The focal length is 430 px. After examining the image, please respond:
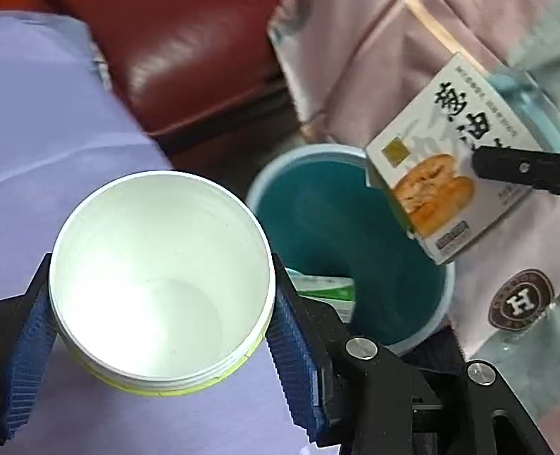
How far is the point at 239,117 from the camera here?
683mm

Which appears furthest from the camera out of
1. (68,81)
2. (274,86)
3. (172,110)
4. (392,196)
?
(274,86)

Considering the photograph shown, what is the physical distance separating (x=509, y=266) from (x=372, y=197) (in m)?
0.184

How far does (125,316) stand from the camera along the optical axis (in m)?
0.089

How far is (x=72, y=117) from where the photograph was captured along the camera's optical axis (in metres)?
0.310

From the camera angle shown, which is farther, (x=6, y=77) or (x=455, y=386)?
(x=6, y=77)

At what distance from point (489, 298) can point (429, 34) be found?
0.291 metres

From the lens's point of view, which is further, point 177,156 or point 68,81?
point 177,156

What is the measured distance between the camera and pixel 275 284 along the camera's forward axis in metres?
0.104

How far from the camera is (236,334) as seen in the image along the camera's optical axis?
0.311 ft

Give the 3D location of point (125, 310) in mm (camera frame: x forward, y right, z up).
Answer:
(90, -33, -19)

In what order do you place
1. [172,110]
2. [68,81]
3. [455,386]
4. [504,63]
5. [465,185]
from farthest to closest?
[172,110] → [504,63] → [68,81] → [465,185] → [455,386]

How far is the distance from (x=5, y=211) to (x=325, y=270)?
0.457 m

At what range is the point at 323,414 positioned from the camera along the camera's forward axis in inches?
2.87

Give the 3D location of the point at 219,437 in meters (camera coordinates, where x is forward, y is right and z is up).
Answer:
(0.234, -0.028, -0.125)

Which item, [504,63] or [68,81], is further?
[504,63]

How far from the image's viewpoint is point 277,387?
26.2 cm

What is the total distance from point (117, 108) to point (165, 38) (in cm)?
22.6

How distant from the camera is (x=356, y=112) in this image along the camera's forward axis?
19.09 inches

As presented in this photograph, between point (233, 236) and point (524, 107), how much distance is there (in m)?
0.417

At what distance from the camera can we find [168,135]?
21.48 inches

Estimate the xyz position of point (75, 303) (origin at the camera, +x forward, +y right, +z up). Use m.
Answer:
(0.086, -0.043, -0.018)

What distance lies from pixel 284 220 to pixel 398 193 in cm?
26.5
